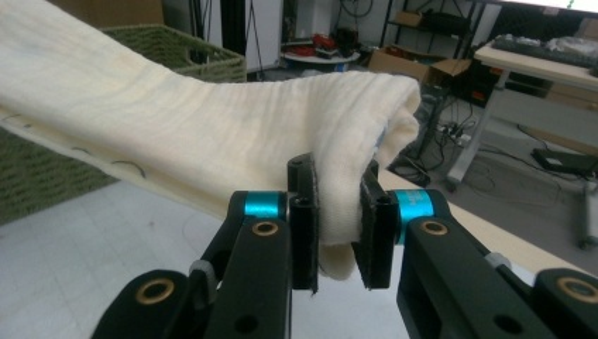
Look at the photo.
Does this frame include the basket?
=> yes
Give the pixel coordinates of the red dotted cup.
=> not in view
